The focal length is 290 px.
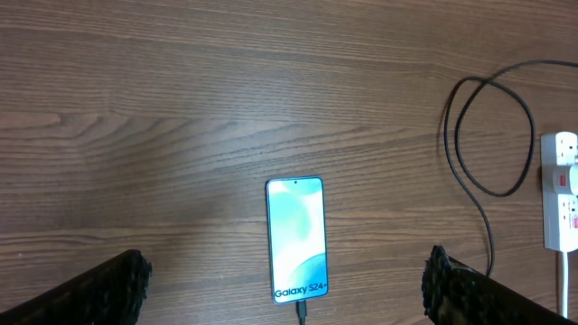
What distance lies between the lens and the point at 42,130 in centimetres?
30.4

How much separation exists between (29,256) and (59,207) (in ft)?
0.184

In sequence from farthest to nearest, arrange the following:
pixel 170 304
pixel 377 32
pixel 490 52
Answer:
pixel 490 52
pixel 377 32
pixel 170 304

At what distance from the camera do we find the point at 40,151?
303mm

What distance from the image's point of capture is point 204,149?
352 millimetres

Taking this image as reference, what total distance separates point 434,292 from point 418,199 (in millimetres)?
381

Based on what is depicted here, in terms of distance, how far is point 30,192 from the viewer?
0.985 feet

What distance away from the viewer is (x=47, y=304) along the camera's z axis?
61 millimetres

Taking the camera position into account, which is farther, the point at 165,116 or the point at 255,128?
the point at 255,128

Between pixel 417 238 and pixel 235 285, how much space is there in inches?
10.83

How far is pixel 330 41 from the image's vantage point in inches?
15.88

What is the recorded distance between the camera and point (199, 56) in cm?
35.2

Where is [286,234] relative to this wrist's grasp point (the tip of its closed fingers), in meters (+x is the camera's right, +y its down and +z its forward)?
(-0.003, 0.056, 0.277)

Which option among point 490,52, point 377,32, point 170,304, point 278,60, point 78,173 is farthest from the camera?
point 490,52

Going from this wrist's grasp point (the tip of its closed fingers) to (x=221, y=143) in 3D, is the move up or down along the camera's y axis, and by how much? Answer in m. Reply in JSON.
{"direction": "up", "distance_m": 0.058}

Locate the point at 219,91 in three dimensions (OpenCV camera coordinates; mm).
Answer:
(-86, -87, 358)

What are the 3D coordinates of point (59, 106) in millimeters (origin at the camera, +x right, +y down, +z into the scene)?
(-245, -61, 309)

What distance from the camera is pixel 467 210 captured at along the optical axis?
47.1cm

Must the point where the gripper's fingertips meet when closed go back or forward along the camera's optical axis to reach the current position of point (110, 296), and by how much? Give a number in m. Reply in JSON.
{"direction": "back", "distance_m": 0.017}

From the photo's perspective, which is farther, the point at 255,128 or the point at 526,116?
the point at 526,116

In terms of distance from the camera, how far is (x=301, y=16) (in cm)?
39.2

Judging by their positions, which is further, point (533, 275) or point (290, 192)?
point (533, 275)

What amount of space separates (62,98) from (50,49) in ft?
0.175

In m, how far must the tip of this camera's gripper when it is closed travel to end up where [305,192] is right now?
0.285

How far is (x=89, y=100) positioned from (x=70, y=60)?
0.046 metres

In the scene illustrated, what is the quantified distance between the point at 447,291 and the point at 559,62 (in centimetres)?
68.0

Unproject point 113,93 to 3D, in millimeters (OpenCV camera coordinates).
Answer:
(-196, -78, 324)
